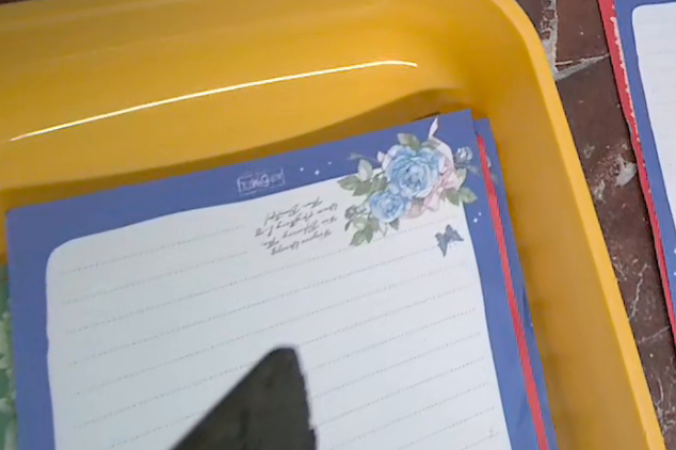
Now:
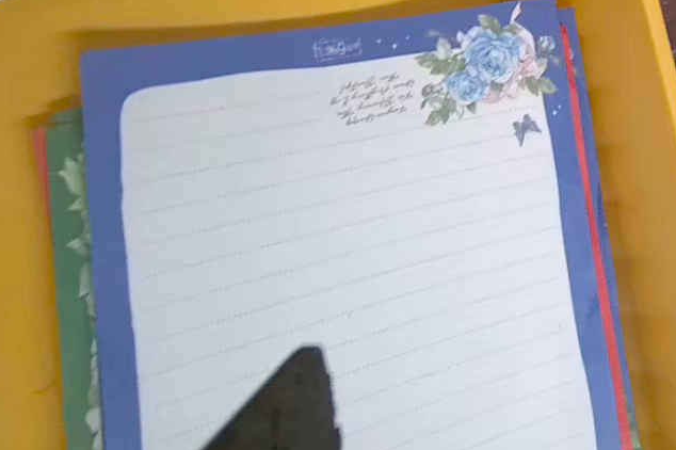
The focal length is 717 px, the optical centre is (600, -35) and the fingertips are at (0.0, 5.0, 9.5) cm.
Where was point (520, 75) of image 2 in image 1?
[441, 187]
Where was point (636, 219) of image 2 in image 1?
[557, 317]
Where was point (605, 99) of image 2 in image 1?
[521, 203]
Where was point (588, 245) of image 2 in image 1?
[514, 347]
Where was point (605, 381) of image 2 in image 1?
out of view
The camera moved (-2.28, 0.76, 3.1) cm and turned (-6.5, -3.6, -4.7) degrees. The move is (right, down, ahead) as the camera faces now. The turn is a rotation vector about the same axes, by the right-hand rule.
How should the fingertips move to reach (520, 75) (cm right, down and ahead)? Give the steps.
Same point in image 1: (441, 187)
Lens distortion: small
With the camera's turn undone = (441, 187) rotated by (6.5, 3.6, 4.7) degrees = (478, 87)
Parallax in x = 478 - 520 = -42 px
Pixels from centre = 478 - 600 = -122 px
Depth = (focal length * move right - pixels from centre * move ahead) / parallax = (717 * (-2.28) - (-122) * 3.1) / (-42) = (-1634.76 - (-378.2)) / (-42) = -1256.56 / (-42) = 29.9 cm
Right of the camera ~ -3.3 cm
Down from the camera ~ 4.3 cm
From the fingertips = (right, down, depth) - fingertips = (-3.3, 4.3, 29.9) - (0.0, 5.0, 9.5) = (-3.3, -0.7, 20.4) cm
Is that point where the fingertips would close? no
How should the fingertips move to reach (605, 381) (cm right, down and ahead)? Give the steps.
Same point in image 1: out of view, so can't triangulate
Depth by eye ~ 28.9 cm
Right of the camera ~ 0.2 cm
Down from the camera ~ 15.7 cm
From the fingertips = (right, down, depth) - fingertips = (0.2, 15.7, 28.9) - (0.0, 5.0, 9.5) = (0.2, 10.7, 19.4) cm
Is that point where the fingertips would close? no
